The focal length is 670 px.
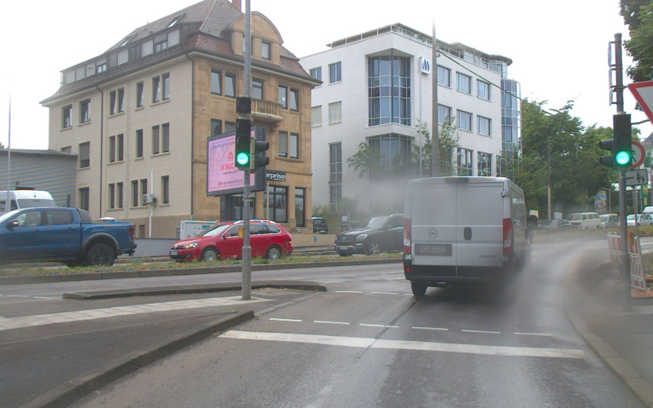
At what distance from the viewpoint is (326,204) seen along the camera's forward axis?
194 feet

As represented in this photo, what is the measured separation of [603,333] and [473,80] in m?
58.1

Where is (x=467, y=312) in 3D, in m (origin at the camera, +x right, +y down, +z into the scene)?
(2.25, 1.65, 10.56)

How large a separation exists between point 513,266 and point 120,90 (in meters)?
41.9

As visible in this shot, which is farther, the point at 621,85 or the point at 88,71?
the point at 88,71

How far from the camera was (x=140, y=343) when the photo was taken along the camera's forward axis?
278 inches

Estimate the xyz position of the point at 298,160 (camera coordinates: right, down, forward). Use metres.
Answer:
(-2.01, -2.91, 47.31)

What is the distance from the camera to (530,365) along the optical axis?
6726 mm

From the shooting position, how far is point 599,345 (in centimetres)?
779

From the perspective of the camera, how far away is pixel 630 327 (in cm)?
882

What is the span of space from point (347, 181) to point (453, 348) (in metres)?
50.3

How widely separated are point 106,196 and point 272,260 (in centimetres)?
3147

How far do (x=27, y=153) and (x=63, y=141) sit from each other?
13.9 ft

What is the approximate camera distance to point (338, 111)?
58917 mm

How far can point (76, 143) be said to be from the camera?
52.1 metres

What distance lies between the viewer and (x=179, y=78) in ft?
140

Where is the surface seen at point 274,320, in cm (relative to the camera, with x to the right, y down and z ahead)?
(-72, 155, 932)

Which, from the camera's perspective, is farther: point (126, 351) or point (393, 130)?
point (393, 130)

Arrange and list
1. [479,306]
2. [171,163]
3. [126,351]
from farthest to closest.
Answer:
[171,163], [479,306], [126,351]

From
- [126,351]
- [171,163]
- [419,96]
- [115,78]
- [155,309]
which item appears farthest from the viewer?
[419,96]

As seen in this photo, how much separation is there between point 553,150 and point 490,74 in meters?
14.2

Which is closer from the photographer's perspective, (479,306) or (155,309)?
(155,309)

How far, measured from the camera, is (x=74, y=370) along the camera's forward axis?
583 centimetres
